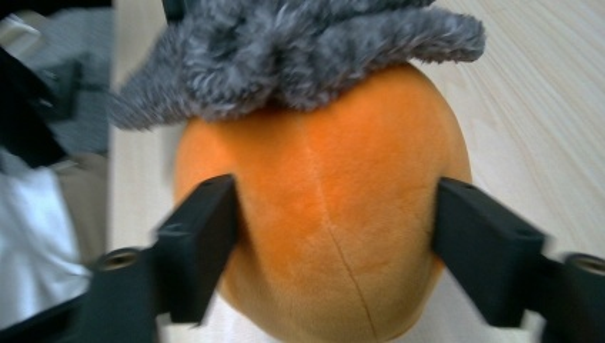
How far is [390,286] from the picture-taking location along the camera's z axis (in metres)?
0.084

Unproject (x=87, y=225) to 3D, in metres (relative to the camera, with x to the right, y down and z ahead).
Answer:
(-0.186, 0.046, 0.267)

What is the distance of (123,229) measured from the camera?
188mm

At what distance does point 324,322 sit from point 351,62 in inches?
2.77

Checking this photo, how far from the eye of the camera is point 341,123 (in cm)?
8.5

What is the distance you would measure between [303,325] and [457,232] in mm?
49

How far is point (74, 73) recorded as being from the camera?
3.901 feet

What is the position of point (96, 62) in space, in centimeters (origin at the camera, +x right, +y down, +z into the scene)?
(-83.2, -44.1, 124.3)

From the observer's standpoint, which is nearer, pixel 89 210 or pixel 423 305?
pixel 423 305

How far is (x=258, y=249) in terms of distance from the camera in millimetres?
85

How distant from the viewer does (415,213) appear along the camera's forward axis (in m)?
0.086

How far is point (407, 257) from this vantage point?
8.6 centimetres

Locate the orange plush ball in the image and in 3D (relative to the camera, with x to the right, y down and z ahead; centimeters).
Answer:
(321, 207), at (0.5, 0.9, 8.0)

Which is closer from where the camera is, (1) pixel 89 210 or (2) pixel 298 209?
(2) pixel 298 209

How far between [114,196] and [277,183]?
6.44 inches

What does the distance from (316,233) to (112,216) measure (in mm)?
167

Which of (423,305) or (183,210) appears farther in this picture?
(423,305)

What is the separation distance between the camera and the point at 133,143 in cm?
21.9
